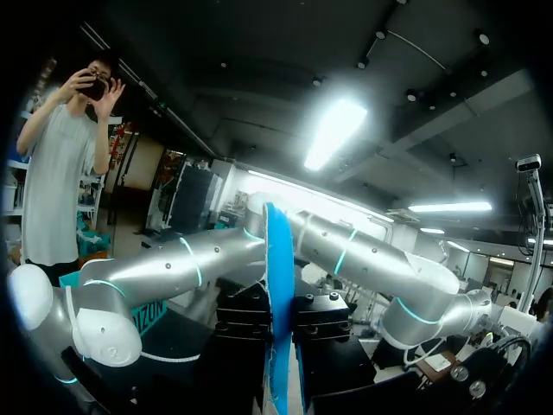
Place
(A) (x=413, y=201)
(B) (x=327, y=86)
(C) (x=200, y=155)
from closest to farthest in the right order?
(B) (x=327, y=86) < (A) (x=413, y=201) < (C) (x=200, y=155)

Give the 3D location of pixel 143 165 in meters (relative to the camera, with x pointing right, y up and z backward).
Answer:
(-3.219, 1.104, -3.096)

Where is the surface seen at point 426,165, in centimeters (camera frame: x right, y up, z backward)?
(233.4, 80.3, -225.9)

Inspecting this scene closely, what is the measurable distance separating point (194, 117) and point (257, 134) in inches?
57.69

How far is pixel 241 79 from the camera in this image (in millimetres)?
2212

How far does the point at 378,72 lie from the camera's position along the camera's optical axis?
1.31m

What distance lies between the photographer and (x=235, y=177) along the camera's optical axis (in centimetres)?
483.8

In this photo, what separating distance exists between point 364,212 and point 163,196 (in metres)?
5.16

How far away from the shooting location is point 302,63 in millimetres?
1629

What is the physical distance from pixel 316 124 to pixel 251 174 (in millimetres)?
2630

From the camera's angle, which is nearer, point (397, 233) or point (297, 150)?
point (297, 150)

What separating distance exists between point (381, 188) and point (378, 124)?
212.2 cm

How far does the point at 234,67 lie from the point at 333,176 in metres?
3.08

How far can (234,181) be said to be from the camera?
15.743 ft

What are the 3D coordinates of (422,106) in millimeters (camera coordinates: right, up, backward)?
(1563, 1226, -1354)

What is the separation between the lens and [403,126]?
180.9cm

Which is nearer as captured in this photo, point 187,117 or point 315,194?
point 187,117

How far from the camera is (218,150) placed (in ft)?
14.32

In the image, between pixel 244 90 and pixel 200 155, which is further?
pixel 200 155

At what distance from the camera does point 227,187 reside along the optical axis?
4.75 m

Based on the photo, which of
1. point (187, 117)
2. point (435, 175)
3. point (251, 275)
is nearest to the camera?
point (251, 275)

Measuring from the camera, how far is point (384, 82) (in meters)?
1.41

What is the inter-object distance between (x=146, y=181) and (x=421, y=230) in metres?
8.04
